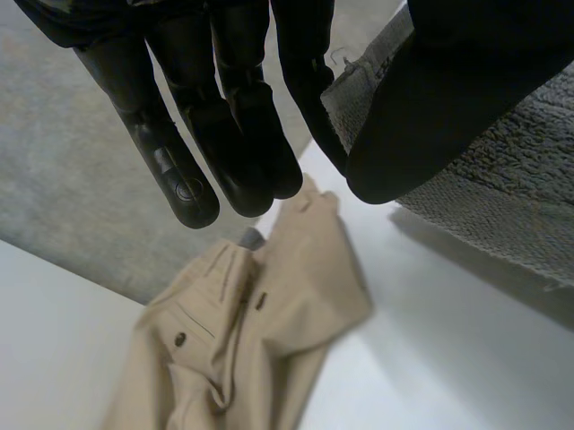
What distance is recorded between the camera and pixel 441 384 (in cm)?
16.2

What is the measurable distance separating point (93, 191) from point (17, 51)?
21.4 centimetres

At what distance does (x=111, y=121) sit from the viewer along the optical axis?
53.6 cm

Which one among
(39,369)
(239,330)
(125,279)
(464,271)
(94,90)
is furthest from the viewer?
(125,279)

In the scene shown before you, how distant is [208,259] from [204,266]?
0.01 metres

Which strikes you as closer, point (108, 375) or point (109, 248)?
point (108, 375)

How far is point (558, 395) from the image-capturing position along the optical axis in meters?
0.12

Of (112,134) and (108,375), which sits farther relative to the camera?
(112,134)

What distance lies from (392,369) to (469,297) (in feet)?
0.19

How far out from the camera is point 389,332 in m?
0.21

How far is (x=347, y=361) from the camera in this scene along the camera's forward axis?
223mm

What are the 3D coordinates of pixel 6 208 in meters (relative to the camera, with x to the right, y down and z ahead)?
(-0.434, -0.015, 0.538)

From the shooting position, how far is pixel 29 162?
527 millimetres

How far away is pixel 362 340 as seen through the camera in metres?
0.22

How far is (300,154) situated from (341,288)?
41.6 cm

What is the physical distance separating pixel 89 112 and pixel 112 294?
292 mm

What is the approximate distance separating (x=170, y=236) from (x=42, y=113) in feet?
0.86

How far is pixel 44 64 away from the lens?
0.50 meters

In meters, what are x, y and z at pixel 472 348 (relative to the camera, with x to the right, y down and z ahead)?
(0.084, 0.060, 0.159)

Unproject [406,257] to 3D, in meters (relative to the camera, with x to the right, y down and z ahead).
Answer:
(0.077, 0.026, 0.228)

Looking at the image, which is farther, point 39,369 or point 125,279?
point 125,279

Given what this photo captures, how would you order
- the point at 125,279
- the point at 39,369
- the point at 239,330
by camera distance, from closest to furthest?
1. the point at 239,330
2. the point at 39,369
3. the point at 125,279

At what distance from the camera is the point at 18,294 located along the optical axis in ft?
1.57
